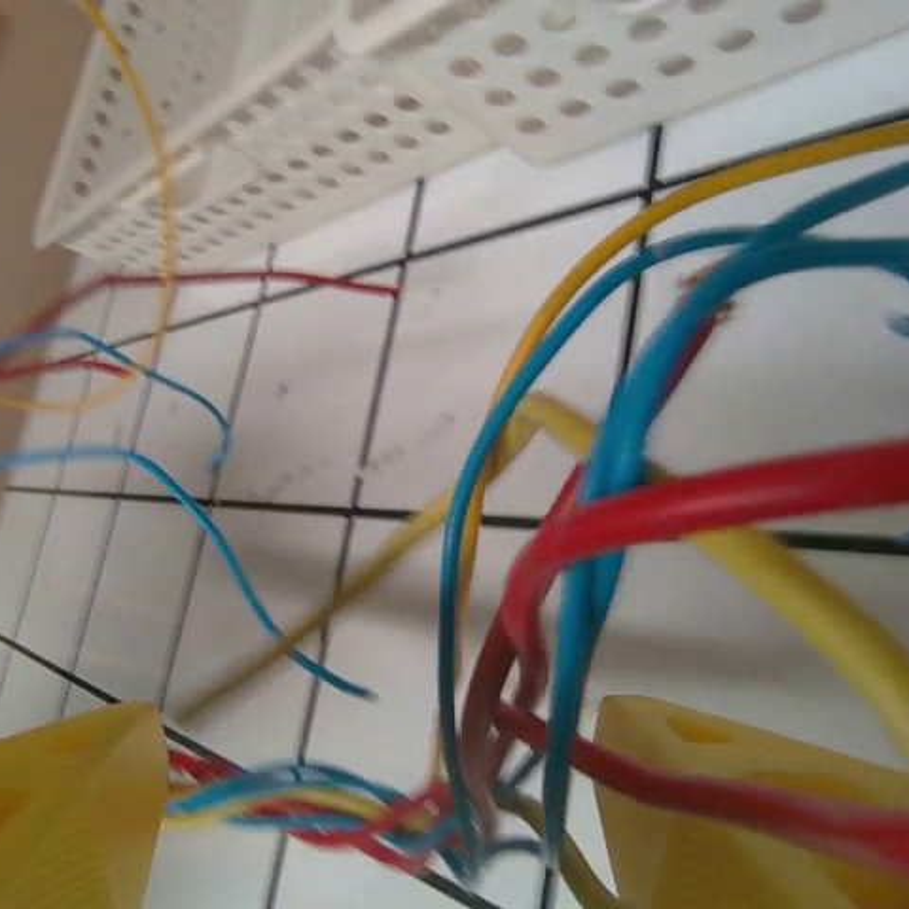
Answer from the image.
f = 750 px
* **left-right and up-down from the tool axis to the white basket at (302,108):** left by 0.024 m, up by 0.067 m
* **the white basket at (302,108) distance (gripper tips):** 0.222 m
